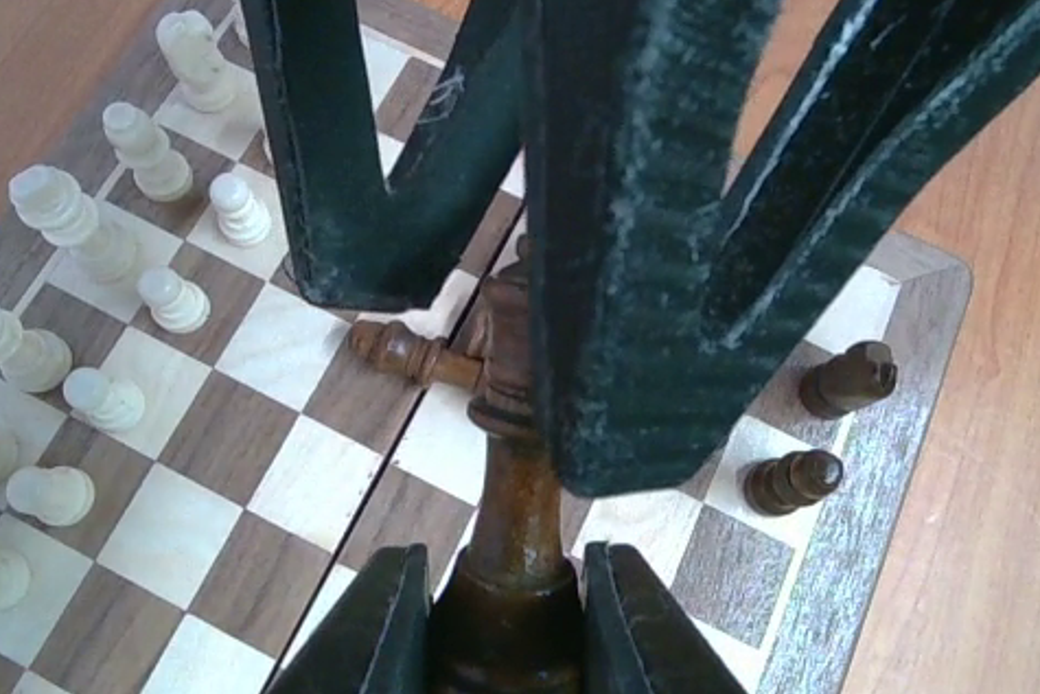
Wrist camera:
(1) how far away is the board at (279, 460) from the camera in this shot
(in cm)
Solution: 24.6 centimeters or so.
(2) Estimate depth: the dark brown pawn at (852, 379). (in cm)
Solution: I'd estimate 23.7 centimeters.
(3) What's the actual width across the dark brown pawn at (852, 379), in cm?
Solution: 1.5 centimeters, roughly.
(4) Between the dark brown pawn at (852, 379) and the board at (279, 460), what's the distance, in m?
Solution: Just about 0.163 meters.
